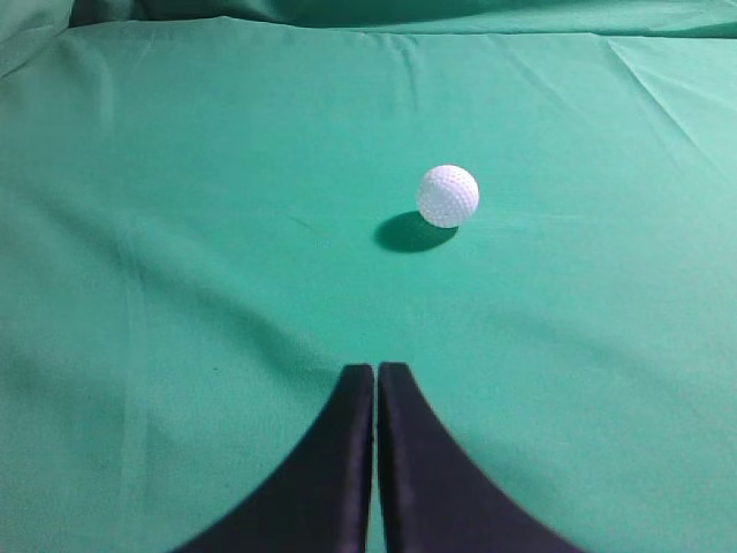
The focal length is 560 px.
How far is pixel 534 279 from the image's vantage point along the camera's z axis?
0.312 m

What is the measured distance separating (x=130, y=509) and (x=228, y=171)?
0.215 metres

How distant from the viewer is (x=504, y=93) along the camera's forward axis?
0.465m

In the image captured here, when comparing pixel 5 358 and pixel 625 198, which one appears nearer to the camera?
pixel 5 358

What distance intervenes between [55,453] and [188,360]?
0.062 meters

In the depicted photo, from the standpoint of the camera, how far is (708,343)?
0.945 feet

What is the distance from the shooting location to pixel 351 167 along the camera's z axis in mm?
382

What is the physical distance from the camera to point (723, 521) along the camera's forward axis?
22.8cm

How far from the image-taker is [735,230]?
354 millimetres

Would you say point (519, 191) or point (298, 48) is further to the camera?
point (298, 48)

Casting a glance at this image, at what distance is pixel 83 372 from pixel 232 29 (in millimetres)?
383

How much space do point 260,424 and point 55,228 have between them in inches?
6.79

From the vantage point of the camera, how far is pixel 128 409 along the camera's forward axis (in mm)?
245

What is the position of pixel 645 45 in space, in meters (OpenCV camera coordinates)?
(0.264, -0.202, 0.546)

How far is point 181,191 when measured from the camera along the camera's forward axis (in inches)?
13.79

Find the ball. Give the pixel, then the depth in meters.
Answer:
[446,195], 0.314 meters

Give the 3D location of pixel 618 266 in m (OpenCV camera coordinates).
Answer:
(0.142, 0.005, 0.324)
